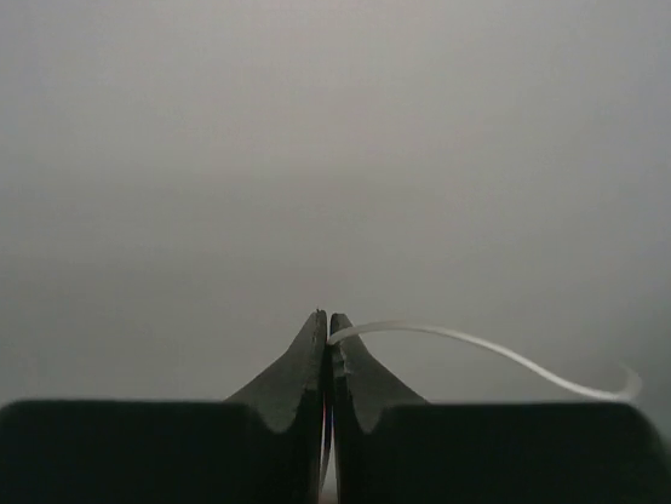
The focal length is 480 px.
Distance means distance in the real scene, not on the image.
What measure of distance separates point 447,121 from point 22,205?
37.6 centimetres

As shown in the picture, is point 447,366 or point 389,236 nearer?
point 389,236

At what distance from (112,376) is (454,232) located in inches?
15.76

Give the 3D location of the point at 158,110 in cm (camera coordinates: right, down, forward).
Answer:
(-14.2, -11.3, 37.8)

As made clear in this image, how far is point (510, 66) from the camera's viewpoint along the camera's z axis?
40.9 cm

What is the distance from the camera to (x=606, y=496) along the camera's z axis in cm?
3.3

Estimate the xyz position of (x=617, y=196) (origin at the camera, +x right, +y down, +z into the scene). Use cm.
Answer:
(29.8, -5.8, 50.2)

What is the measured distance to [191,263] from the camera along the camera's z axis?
455 mm

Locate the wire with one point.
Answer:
(489, 345)

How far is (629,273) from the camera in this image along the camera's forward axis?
0.565 m

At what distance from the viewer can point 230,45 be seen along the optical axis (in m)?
0.363

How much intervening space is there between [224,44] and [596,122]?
1.136 feet

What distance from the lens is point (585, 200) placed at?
0.497 metres

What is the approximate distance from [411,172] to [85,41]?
0.284 m

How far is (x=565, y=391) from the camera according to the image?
66.7 cm

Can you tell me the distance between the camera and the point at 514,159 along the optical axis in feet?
1.499

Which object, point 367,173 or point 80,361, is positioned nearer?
point 367,173

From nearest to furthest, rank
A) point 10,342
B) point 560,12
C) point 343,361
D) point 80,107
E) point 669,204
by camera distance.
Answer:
point 343,361
point 80,107
point 560,12
point 10,342
point 669,204
